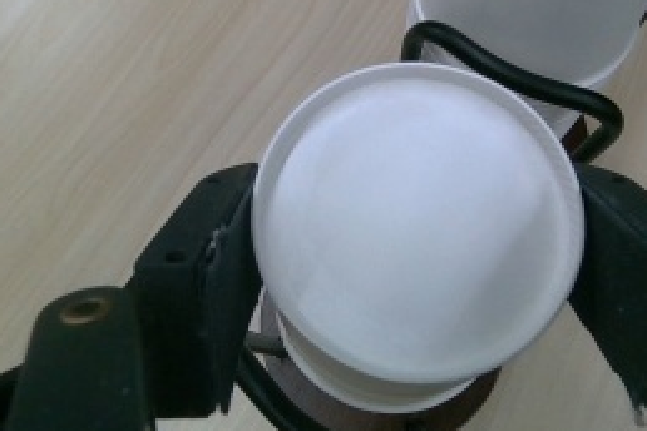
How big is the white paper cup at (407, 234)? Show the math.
Real span ~ 4.9 cm
Endpoints: (267, 283), (573, 177)
Span in pixels = sqrt((573 - 267)**2 + (283 - 177)**2) = 324 px
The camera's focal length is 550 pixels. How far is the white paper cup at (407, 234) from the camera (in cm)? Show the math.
Depth = focal length * real span / span in pixels = 550 * 4.9 / 324 = 8.3 cm
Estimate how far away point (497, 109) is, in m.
0.090
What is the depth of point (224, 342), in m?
0.077
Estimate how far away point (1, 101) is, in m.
0.288
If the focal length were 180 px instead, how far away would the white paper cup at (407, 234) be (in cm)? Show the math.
Depth = focal length * real span / span in pixels = 180 * 4.9 / 324 = 2.7 cm
